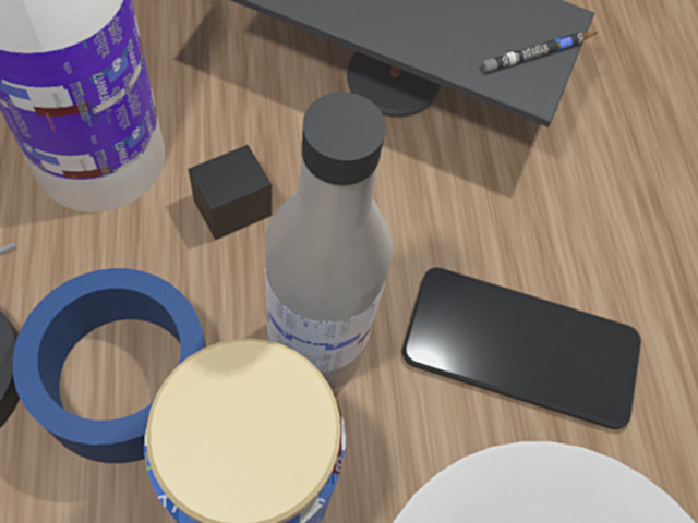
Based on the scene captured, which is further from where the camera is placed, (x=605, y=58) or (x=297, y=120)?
(x=605, y=58)

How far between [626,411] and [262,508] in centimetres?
26.3

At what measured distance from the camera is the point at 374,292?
0.365m

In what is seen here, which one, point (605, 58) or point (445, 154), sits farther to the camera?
point (605, 58)

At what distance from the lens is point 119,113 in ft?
1.461

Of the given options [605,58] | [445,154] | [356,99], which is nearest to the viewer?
[356,99]

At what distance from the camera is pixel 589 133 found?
57.9 centimetres

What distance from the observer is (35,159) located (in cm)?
47.2

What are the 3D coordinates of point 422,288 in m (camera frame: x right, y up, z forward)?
(0.047, -0.017, 0.503)

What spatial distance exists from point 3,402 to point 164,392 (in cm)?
16.1

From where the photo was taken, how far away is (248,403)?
0.330 meters

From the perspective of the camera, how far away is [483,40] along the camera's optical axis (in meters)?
0.502

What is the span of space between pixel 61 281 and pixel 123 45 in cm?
16.2

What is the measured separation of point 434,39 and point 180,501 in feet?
1.072

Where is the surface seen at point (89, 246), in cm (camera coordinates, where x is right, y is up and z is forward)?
(-16.7, 1.0, 50.5)

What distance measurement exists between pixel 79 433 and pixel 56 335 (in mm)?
67

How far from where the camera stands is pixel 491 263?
1.720ft

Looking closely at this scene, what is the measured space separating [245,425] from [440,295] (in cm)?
20.8

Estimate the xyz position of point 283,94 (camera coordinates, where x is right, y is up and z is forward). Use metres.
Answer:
(-0.048, 0.122, 0.572)

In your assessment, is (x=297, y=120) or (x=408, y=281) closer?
(x=408, y=281)

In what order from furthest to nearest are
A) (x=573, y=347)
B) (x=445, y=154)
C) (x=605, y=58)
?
(x=605, y=58), (x=445, y=154), (x=573, y=347)

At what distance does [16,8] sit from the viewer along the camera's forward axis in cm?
35.2

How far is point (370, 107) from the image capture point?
0.938 ft
